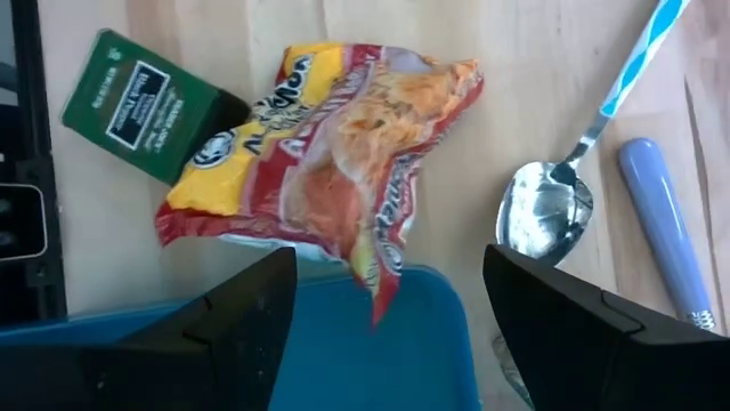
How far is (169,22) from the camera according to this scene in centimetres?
22.9

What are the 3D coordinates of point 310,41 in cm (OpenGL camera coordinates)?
(-3.0, 9.3, -21.3)

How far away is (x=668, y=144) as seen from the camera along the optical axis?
0.601ft

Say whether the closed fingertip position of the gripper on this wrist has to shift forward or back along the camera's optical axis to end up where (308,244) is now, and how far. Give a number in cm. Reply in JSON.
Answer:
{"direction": "forward", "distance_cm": 3.3}

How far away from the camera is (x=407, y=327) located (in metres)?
0.20

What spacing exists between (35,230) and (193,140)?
0.12m

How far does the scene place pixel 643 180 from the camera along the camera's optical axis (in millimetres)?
179

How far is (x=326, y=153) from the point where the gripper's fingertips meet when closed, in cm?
4.7

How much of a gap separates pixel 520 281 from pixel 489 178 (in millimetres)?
120

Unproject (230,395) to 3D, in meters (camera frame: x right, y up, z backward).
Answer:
(-0.024, -0.034, -0.066)

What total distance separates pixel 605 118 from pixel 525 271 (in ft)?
0.44

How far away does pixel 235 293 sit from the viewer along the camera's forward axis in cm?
7.5

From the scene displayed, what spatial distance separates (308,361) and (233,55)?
0.608ft

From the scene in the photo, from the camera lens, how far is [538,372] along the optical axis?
81 millimetres

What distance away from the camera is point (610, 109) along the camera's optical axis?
0.17 metres

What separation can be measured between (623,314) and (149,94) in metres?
0.22

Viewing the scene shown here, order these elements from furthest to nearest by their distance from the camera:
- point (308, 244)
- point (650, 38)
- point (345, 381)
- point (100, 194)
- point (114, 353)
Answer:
point (100, 194)
point (345, 381)
point (650, 38)
point (308, 244)
point (114, 353)

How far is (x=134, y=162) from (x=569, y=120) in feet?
0.76

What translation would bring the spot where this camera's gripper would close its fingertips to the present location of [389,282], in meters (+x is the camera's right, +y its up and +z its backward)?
(-0.002, -0.009, -0.019)

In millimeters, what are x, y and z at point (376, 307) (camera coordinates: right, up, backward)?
(4, -35, -125)

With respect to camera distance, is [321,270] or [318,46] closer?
[318,46]

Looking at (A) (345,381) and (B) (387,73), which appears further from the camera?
(A) (345,381)

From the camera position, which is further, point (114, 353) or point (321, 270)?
point (321, 270)

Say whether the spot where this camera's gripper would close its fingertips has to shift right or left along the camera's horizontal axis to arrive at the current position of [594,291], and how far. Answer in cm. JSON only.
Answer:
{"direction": "right", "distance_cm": 3.6}

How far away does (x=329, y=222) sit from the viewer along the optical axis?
0.417 feet

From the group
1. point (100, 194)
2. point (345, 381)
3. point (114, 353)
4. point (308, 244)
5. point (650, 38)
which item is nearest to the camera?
point (114, 353)

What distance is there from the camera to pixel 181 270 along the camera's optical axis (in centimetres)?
22.9
